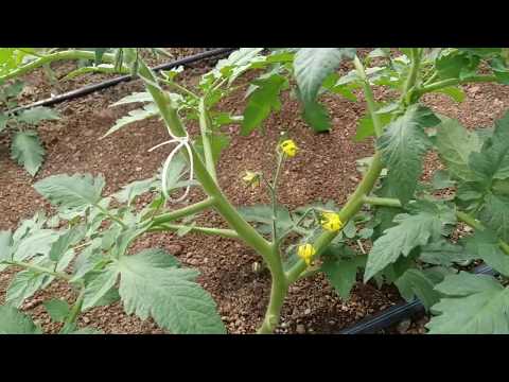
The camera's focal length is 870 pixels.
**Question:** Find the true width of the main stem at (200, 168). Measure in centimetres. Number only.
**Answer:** 1.2

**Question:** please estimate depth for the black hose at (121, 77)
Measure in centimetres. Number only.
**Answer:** 161.3

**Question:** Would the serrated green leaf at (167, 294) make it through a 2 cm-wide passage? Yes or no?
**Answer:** no

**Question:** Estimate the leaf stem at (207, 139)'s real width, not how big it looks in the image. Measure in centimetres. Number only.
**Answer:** 0.9

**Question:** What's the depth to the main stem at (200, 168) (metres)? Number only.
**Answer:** 0.911

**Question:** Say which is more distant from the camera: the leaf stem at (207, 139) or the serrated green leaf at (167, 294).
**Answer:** leaf stem

